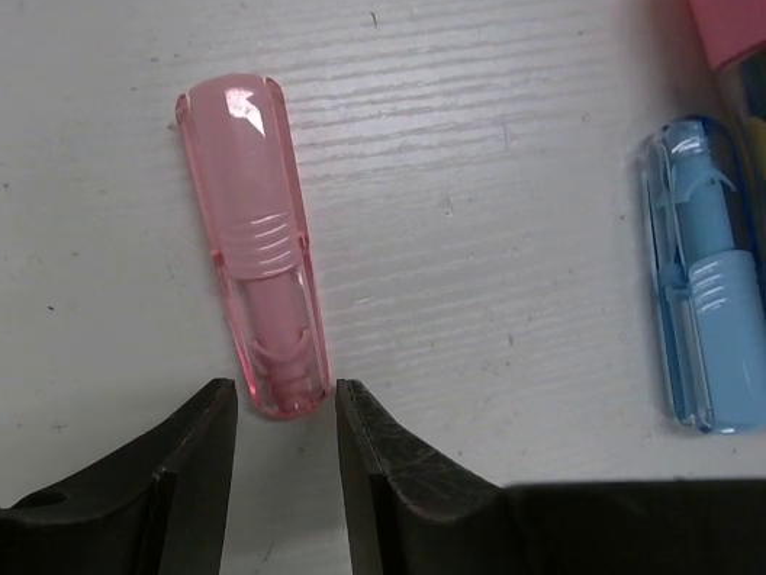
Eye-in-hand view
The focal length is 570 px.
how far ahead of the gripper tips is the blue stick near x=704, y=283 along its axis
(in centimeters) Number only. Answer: 1.8
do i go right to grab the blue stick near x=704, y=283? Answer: Yes
